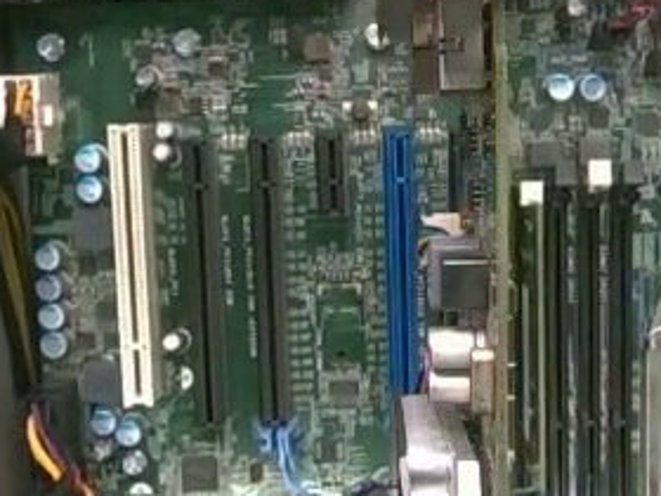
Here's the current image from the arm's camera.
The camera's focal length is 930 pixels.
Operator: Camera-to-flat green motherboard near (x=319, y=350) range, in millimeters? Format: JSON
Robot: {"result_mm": 296}
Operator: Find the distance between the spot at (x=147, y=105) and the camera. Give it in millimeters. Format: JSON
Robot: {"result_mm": 291}
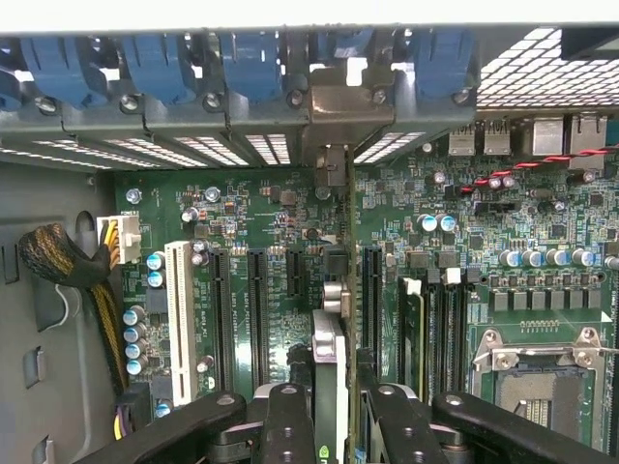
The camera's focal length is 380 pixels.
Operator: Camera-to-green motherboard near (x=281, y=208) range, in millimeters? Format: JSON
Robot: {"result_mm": 204}
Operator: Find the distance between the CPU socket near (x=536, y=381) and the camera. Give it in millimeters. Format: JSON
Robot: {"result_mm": 213}
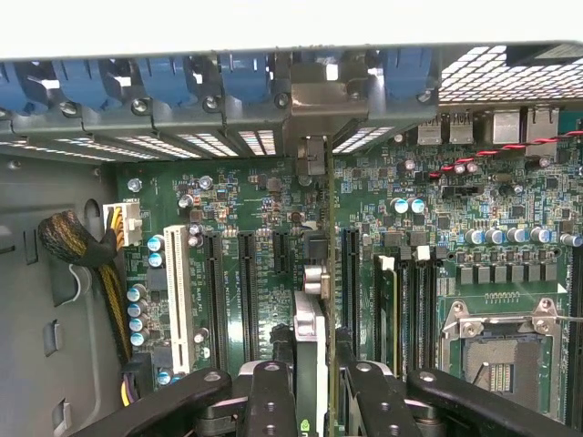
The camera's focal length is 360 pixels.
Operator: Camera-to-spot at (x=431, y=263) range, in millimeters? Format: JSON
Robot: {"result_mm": 208}
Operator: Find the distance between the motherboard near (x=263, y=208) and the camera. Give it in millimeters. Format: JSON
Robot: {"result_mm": 214}
